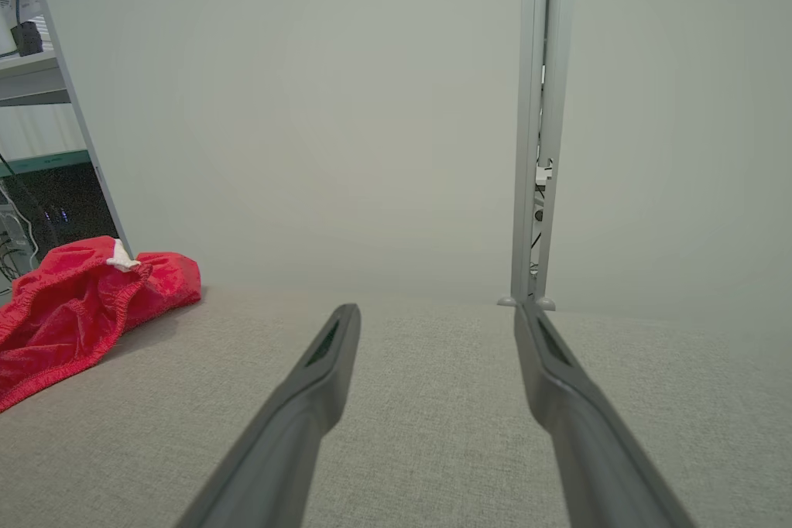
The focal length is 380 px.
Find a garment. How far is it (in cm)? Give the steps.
Location: (36, 326)
Edge pixels: (24, 275), (83, 370)
Apparent size = √((83 − 24)² + (370 − 275)²) = 112 px
True size ≈ 10.2 cm
Depth = focal length × true size / apparent size = 380 × 10.2 / 112 = 34.6 cm
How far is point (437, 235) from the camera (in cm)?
71.6
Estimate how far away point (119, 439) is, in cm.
27.9
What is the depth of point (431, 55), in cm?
60.3
